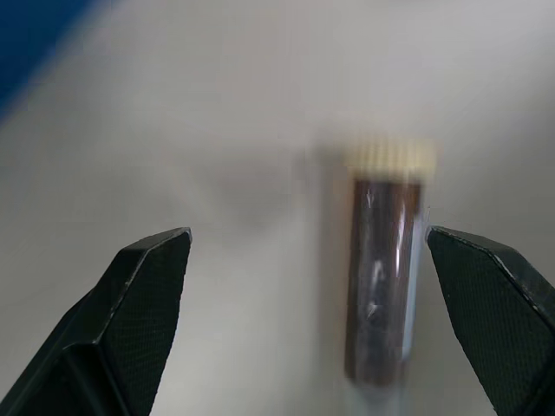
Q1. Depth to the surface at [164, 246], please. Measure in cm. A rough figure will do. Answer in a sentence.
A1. From where the picture was taken, the surface at [164, 246] is about 8 centimeters away.

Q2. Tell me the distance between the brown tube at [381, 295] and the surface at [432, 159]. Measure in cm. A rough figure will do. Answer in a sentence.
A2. Measured in 3D, the distance from the brown tube at [381, 295] to the surface at [432, 159] is 6 centimeters.

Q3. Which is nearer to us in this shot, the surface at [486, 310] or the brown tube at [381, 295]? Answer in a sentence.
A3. Between the surface at [486, 310] and the brown tube at [381, 295], the one that comes first in depth is the surface at [486, 310].

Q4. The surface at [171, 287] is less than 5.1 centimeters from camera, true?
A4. No

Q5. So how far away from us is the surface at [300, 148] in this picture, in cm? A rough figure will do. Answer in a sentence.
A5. Seen from the camera, the surface at [300, 148] lies at a depth of 15 centimeters.

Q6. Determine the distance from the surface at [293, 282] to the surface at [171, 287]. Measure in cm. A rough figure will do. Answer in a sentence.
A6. The 3D distance between the surface at [293, 282] and the surface at [171, 287] comes to 8 centimeters.

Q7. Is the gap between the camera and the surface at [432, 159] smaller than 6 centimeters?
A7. No

